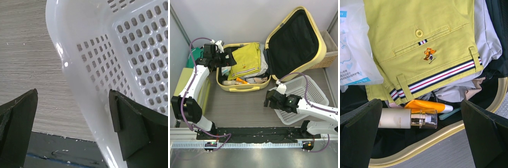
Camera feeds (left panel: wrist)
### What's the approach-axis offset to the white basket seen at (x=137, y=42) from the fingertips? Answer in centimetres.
8.3

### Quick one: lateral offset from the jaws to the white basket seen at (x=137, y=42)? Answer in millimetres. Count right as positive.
85

